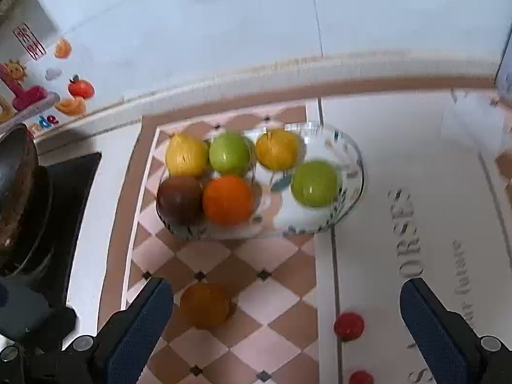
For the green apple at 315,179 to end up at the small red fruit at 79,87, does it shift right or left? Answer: Left
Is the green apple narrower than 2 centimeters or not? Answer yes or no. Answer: No
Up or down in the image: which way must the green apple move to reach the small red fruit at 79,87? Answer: Up
